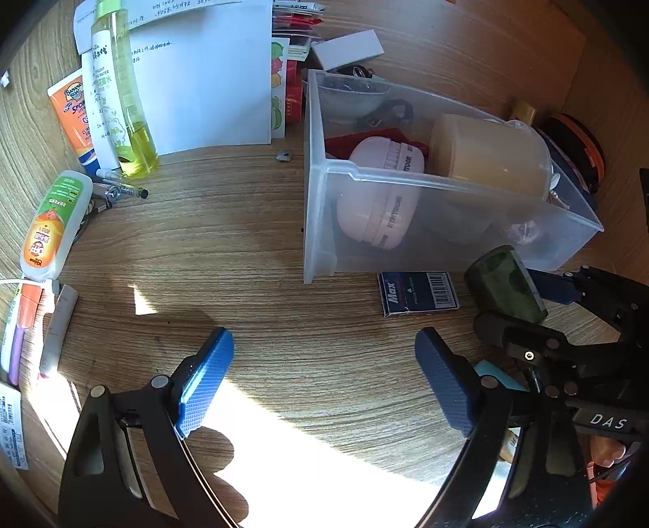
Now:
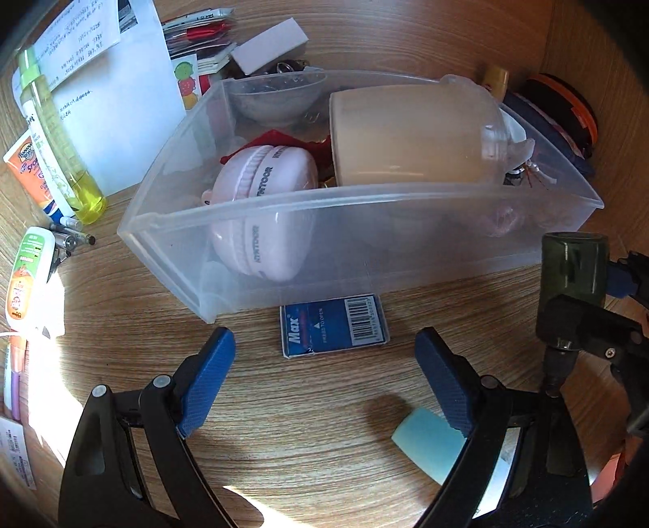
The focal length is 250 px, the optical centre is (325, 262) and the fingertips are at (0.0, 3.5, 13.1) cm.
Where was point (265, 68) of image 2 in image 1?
[339, 68]
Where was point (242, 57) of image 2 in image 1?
[322, 53]
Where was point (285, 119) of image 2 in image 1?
[349, 118]
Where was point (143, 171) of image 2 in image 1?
[206, 137]
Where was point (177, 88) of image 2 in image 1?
[270, 66]
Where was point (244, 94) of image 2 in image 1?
[322, 87]
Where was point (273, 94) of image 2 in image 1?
[349, 93]
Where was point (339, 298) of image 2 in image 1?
[422, 271]
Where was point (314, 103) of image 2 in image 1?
[377, 110]
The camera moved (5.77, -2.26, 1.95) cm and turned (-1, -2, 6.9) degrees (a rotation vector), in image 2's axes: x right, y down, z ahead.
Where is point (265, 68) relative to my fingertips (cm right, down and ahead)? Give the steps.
In image 1: (339, 68)
Lens distortion: too large to triangulate
Estimated depth ≈ 18.6 cm
Right of the camera ≈ -5.9 cm
Down from the camera ≈ -19.1 cm
Offset = (right, down, depth) − fingertips = (-5.9, -19.1, 18.6) − (0.0, 3.5, 13.1) = (-5.9, -22.6, 5.5) cm
If I closed now, would that point be between the fingertips? no
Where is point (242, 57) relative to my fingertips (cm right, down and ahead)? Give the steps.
In image 1: (322, 53)
Lens distortion: too large to triangulate
Estimated depth ≈ 16.9 cm
Right of the camera ≈ -7.9 cm
Down from the camera ≈ -19.7 cm
Offset = (right, down, depth) − fingertips = (-7.9, -19.7, 16.9) − (0.0, 3.5, 13.1) = (-7.9, -23.2, 3.8) cm
If I closed now, would that point be between the fingertips? no
